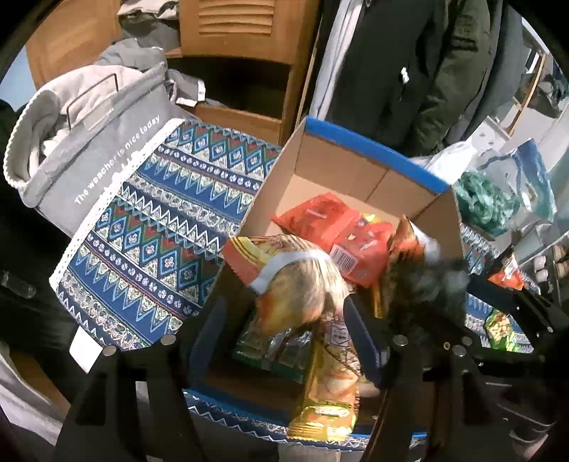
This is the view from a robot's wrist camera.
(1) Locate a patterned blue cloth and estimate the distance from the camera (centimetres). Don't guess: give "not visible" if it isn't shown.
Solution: (x=149, y=227), 27.4 cm
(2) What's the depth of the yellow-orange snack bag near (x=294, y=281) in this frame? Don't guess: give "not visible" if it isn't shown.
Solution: About 13.0 cm.
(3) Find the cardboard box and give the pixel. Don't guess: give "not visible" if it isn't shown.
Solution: (x=359, y=174)
